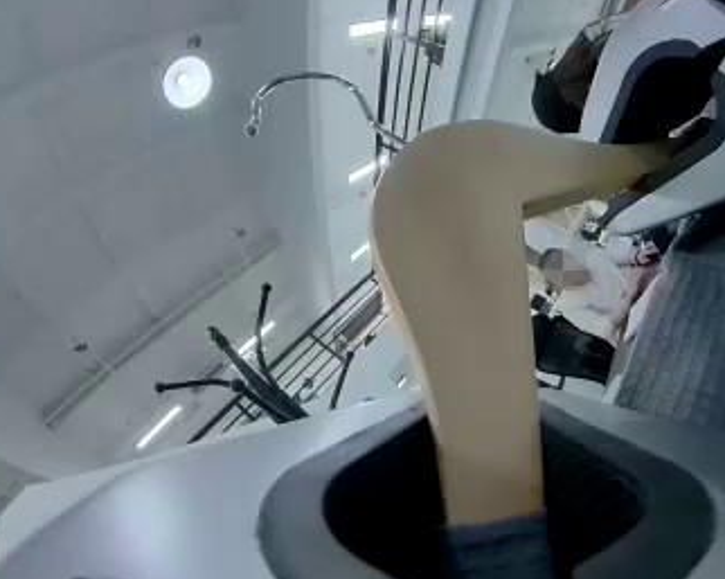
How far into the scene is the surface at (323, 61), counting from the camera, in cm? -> 455 cm.
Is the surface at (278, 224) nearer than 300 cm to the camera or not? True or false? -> False.
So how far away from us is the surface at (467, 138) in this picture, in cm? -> 10 cm.
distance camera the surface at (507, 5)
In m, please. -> 2.23 m.
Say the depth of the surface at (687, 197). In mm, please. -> 85 mm.
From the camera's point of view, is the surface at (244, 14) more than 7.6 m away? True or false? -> False.
